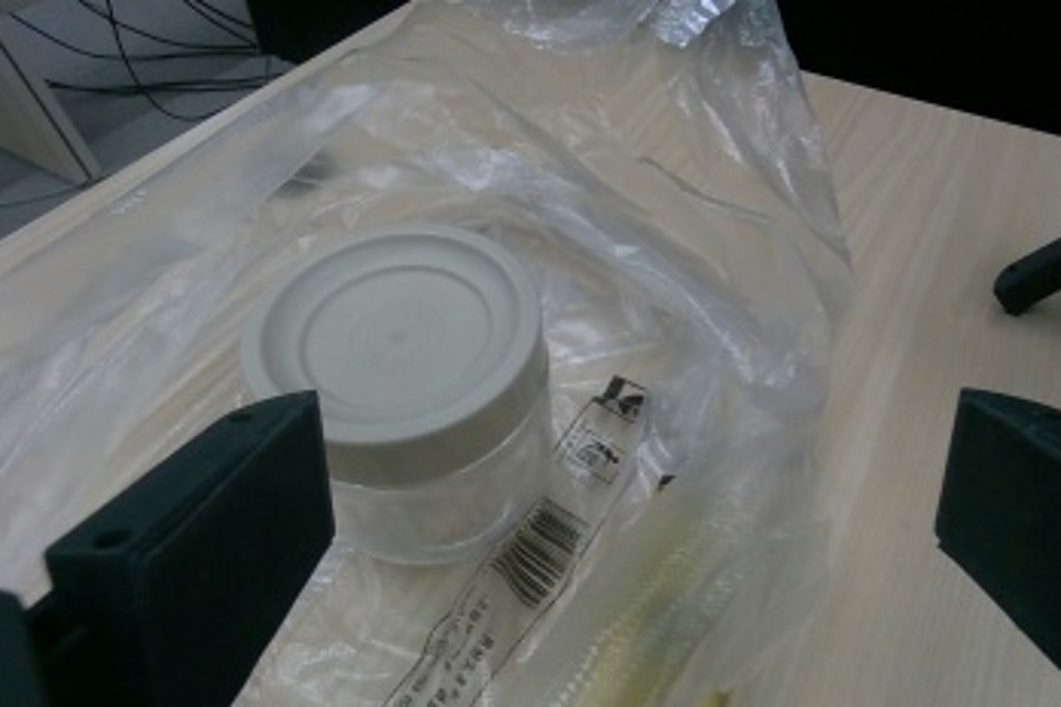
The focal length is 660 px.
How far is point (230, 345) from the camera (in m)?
0.273
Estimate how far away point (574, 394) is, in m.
0.264
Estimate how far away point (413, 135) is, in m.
0.276
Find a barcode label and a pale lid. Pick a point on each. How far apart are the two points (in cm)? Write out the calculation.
Barcode label: pixel (532, 559), depth ≈ 22.1 cm
Pale lid: pixel (397, 327), depth ≈ 18.1 cm
Gap in the image plane ≈ 8.2 cm
Depth gap = 22.1 - 18.1 = 4.0 cm
Straight-line distance = sqrt(gap in the image plane^2 + depth gap^2) = sqrt(8.2^2 + 4.0^2) = 9.1 cm
